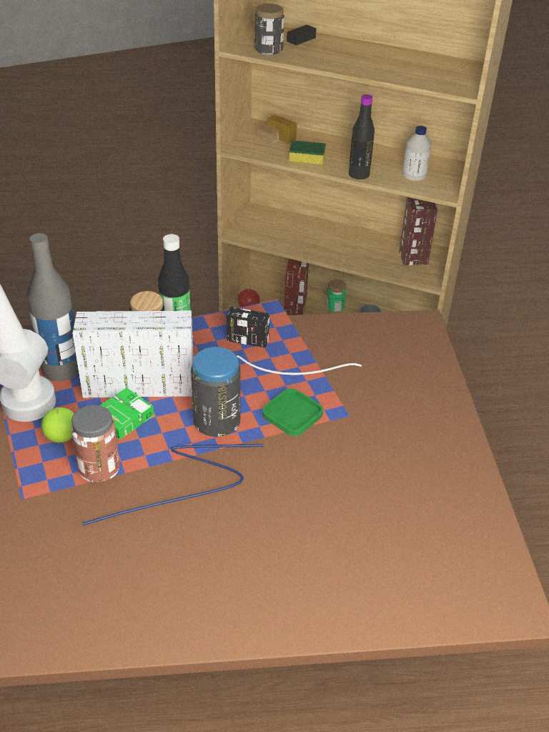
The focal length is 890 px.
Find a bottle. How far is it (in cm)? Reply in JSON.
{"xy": [51, 313], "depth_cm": 160.3}
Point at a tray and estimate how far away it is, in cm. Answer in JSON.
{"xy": [292, 412], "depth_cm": 166.3}
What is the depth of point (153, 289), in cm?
310.2
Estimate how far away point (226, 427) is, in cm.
159.6
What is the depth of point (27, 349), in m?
1.561
